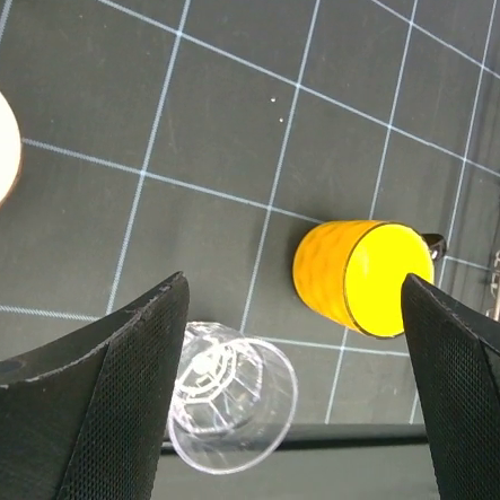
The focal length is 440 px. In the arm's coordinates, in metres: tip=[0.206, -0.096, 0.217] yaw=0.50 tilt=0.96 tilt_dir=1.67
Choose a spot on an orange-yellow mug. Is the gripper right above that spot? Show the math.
Orange-yellow mug: at (347, 252)
Going straight down, the gripper lands at: (162, 251)
Offset right in the image: about 0.108 m
Offset up in the image: about 0.000 m
Image right, in the arm's axes = (cos(yaw), sin(yaw)) = (cos(0.50), sin(0.50)) = (0.878, 0.479)
Image up, in the arm's axes = (-sin(yaw), cos(yaw)) = (-0.479, 0.878)
Move = offset right * image right + offset up * image up = 0.108 * (0.878, 0.479) + 0.000 * (-0.479, 0.878) = (0.095, 0.052) m
Target = tip + move = (0.206, -0.096) + (0.095, 0.052) = (0.301, -0.044) m
Length of the move = sqrt(0.095^2 + 0.052^2) = 0.108 m
Lined up (within 0.02 m)? 0.108 >= 0.02, so no
